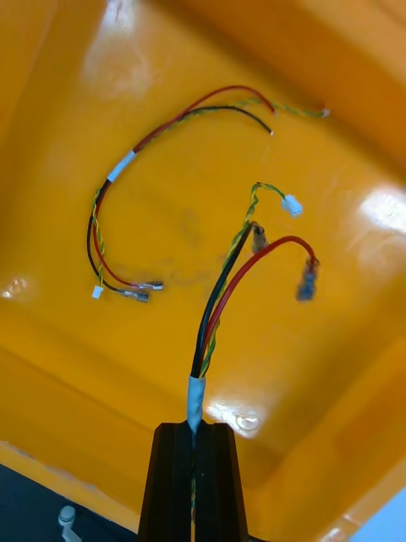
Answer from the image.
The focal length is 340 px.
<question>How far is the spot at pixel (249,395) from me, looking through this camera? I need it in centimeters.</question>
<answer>25.8 centimeters</answer>
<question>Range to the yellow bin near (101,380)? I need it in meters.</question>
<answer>0.260 meters</answer>
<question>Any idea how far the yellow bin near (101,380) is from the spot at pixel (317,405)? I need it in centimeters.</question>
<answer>17.0 centimeters</answer>
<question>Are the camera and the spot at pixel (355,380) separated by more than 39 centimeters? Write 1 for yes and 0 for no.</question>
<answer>0</answer>
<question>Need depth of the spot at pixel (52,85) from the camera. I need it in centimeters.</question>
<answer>20.0 centimeters</answer>
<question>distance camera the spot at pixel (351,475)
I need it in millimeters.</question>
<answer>216 millimeters</answer>
